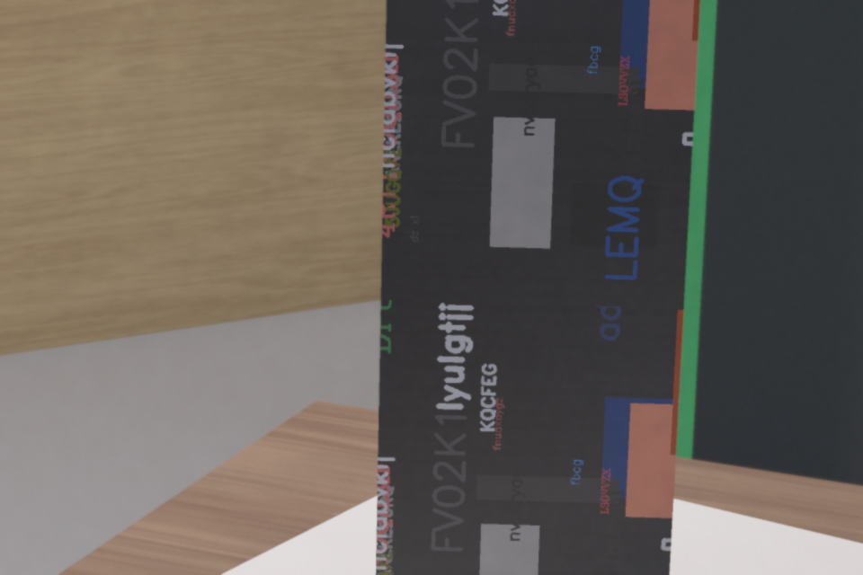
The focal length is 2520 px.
the point at (719, 42) observed depth:
2.61 m.
range to the point at (214, 465):
2.95 m.
farther from viewpoint the point at (375, 115) vs the point at (147, 560):
The point at (375, 115).
